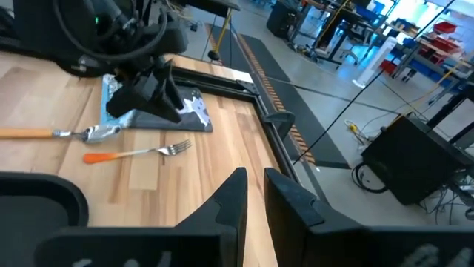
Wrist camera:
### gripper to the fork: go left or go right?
Left

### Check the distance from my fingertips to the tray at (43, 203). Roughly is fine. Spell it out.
Thirty-two centimetres

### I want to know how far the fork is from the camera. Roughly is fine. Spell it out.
Thirty-seven centimetres

